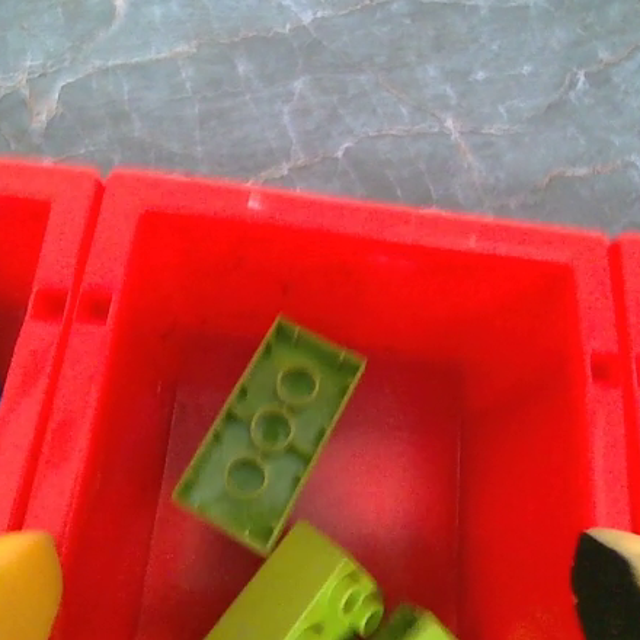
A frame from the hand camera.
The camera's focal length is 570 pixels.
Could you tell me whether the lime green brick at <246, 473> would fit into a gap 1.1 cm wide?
no
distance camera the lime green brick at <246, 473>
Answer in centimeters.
14.6 cm
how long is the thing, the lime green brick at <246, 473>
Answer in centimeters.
5.6 cm
